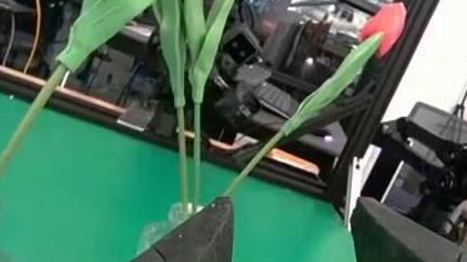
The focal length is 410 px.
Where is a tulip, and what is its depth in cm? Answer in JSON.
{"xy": [386, 24], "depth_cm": 31.8}
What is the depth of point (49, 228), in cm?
40.2
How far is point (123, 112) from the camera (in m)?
0.800
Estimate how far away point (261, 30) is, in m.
1.492
